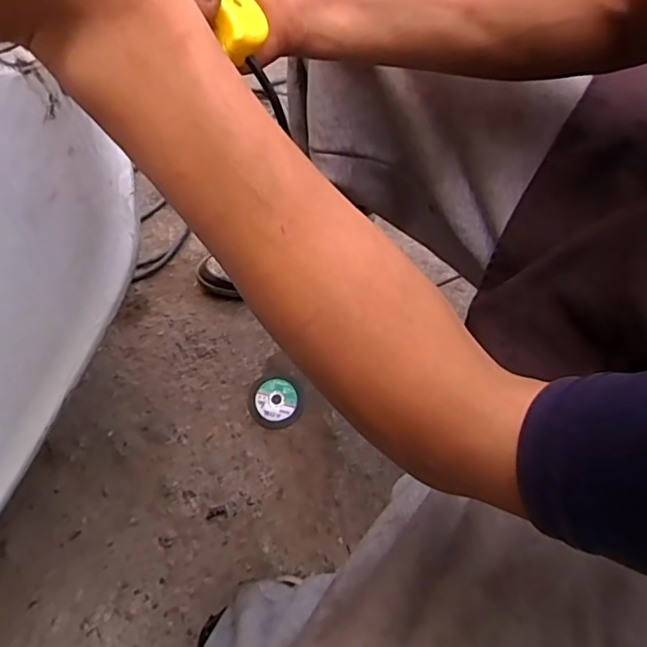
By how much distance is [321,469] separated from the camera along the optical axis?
853 mm

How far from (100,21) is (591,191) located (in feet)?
1.249

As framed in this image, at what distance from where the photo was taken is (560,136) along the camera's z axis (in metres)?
0.454

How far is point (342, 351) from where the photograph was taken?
21.6 centimetres

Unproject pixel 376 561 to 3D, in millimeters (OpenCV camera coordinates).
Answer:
(36, 161, 366)

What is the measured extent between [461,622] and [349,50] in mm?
358

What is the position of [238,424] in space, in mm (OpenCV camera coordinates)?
(-139, 165, 883)

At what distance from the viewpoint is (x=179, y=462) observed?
2.854 feet

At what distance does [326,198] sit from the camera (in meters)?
0.215

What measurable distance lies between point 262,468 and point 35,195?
1.895 ft

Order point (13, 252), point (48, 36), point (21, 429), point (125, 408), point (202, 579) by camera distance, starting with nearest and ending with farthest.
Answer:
point (48, 36) → point (13, 252) → point (21, 429) → point (202, 579) → point (125, 408)

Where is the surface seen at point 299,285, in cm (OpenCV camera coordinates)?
(-0.9, -1.5, 20.9)

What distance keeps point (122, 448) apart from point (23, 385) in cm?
44.0

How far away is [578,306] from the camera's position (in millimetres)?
404

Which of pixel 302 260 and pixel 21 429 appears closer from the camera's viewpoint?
pixel 302 260

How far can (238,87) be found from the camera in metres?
0.196

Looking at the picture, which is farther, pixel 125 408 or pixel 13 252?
pixel 125 408

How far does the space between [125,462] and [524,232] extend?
712 mm

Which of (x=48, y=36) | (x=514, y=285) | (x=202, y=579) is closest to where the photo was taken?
(x=48, y=36)

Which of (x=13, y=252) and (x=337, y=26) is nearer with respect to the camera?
(x=337, y=26)

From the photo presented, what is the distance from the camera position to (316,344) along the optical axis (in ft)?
0.711

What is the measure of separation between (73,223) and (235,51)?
0.753 feet

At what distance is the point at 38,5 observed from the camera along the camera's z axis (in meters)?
0.170
